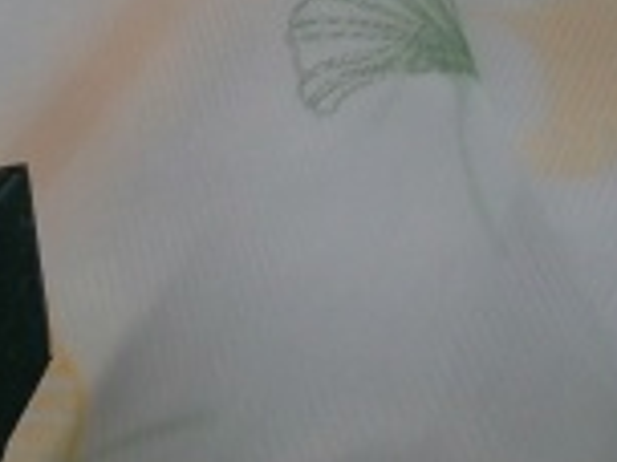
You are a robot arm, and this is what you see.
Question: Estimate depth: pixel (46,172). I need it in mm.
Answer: Pixel (46,172) sits about 133 mm away.

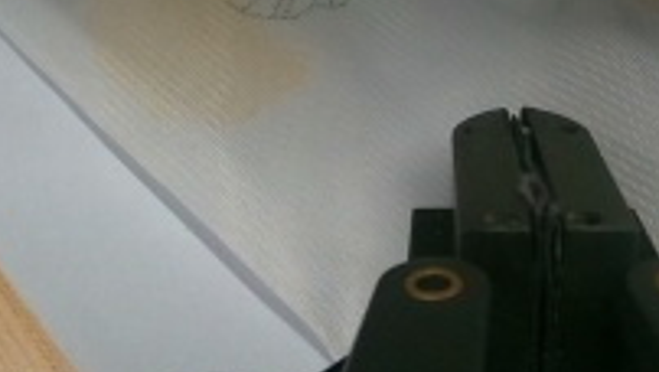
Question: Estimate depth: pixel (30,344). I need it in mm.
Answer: Pixel (30,344) sits about 144 mm away.

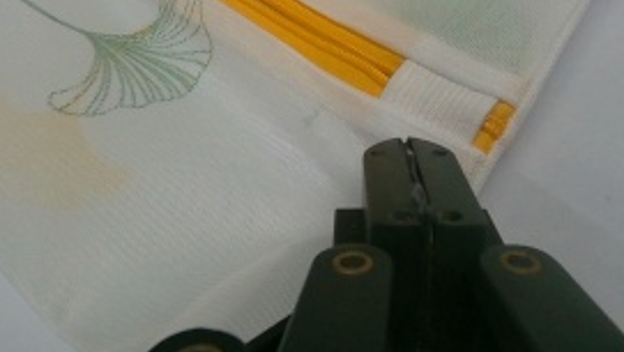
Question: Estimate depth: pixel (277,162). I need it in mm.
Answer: Pixel (277,162) sits about 110 mm away.

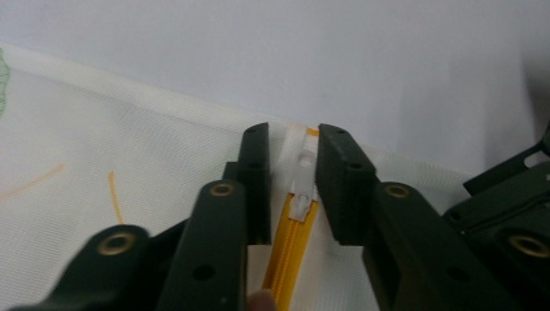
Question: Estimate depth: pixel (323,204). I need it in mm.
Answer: Pixel (323,204) sits about 91 mm away.

